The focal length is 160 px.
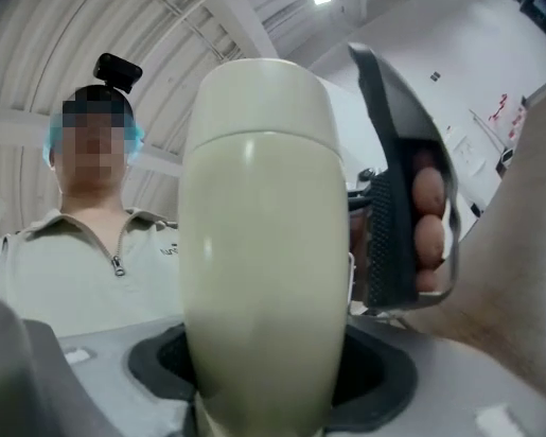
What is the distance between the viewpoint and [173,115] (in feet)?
4.647

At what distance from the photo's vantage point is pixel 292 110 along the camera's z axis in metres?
0.052

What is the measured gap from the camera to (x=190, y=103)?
1446 millimetres

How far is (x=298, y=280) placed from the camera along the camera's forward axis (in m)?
0.045

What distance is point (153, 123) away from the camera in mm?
1324

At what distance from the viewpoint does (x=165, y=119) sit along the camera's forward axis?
139.4 cm

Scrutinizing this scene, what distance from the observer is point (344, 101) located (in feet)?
4.254

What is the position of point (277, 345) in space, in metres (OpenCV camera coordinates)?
(0.002, 0.041, 0.043)

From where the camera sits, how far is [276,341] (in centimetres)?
4.3

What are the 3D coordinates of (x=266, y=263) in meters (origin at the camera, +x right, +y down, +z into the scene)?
(-0.002, 0.013, 0.044)

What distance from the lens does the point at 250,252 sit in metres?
0.045
